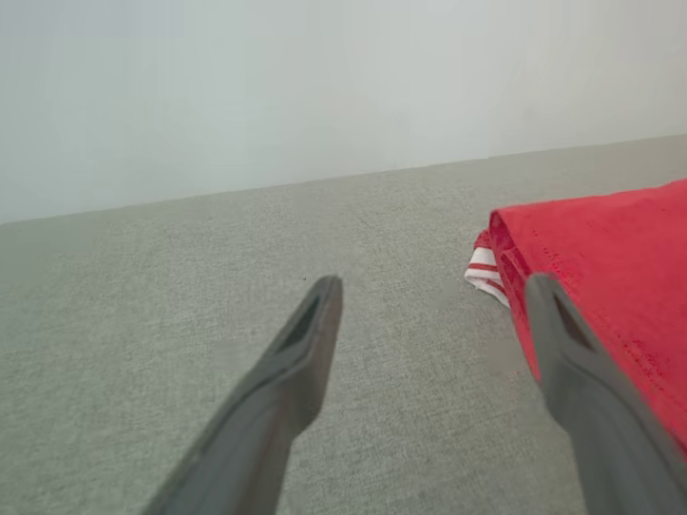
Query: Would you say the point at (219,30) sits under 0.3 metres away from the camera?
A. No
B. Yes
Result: A. No
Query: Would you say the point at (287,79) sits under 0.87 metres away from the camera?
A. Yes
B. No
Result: A. Yes
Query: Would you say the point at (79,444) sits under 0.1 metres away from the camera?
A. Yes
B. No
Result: B. No
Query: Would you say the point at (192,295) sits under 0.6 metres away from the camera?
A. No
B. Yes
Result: B. Yes
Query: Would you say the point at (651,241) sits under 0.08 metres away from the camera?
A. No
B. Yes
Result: A. No
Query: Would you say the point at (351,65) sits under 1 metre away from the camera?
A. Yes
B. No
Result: A. Yes
